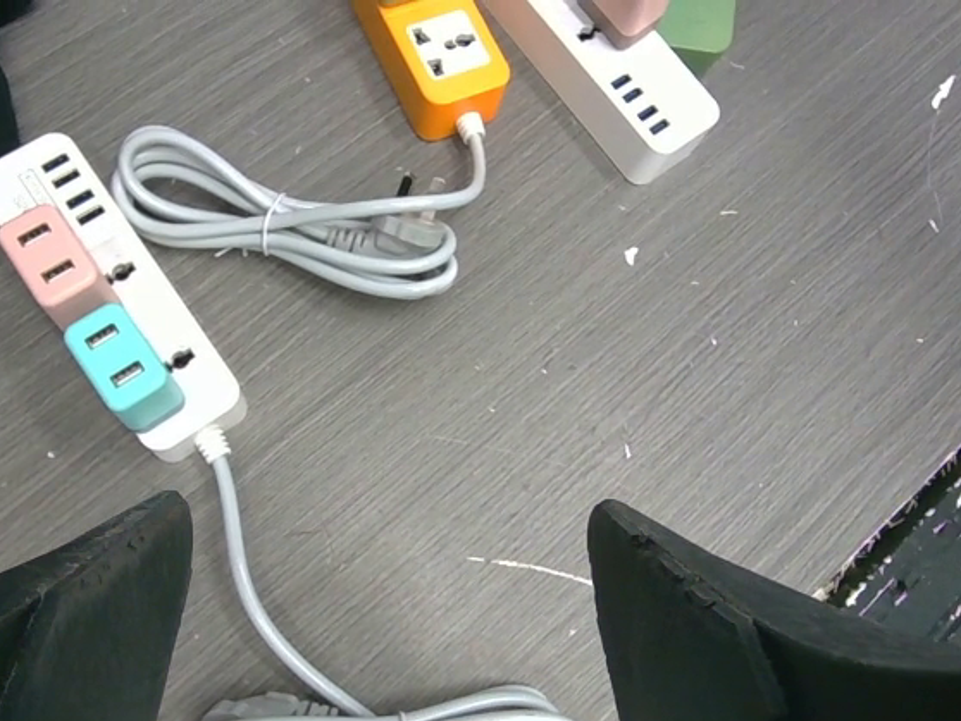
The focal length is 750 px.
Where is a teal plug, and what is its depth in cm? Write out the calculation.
Pixel: (107, 345)
Opposite edges: (88, 315), (161, 421)
Span in the image = √((161 − 88)² + (421 − 315)²) = 129 px
True span ≈ 5.0 cm
Depth = focal length × true span / span in the image = 750 × 5.0 / 129 = 29.1 cm
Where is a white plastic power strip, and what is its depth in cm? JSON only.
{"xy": [26, 179], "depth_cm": 33.7}
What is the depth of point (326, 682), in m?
0.321
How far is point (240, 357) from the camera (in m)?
0.361
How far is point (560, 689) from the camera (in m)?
0.346
